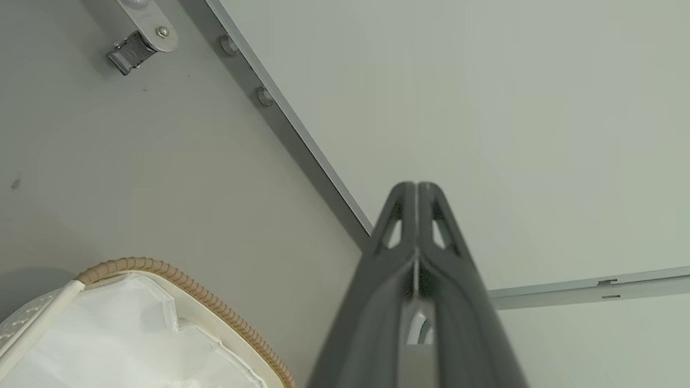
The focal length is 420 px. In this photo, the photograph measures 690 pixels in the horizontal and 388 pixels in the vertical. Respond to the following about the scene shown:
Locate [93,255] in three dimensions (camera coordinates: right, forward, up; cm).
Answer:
(-27.0, 49.1, -6.6)

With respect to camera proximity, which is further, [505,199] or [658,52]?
[505,199]

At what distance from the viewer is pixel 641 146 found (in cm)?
54.6

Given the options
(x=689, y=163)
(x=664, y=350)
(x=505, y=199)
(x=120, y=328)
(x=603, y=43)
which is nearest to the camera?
(x=120, y=328)

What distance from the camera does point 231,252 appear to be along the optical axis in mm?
645

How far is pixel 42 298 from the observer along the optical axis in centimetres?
32.8

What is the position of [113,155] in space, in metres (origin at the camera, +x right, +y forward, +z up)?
(-0.271, 0.528, 0.047)

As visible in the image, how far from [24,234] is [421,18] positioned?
50.0 centimetres

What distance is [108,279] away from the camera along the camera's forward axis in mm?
361

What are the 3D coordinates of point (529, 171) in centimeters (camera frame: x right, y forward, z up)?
(30.0, 63.6, 3.6)

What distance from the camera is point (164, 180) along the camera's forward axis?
57.8 cm

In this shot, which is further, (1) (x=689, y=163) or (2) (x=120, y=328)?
(1) (x=689, y=163)

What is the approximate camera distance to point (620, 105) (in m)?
0.52

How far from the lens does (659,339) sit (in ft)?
2.67

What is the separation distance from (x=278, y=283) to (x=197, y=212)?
18.3 centimetres

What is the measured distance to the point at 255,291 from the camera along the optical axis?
667 mm

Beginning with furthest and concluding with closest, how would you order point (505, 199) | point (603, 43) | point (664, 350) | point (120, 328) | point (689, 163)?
point (664, 350)
point (505, 199)
point (689, 163)
point (603, 43)
point (120, 328)

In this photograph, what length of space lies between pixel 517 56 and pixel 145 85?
495 millimetres

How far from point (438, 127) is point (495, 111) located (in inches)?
3.65

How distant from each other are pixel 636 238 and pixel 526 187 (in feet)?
0.73

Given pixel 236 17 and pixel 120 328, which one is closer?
pixel 120 328

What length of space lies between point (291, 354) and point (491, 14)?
59.3cm

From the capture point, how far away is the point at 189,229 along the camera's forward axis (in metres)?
0.59
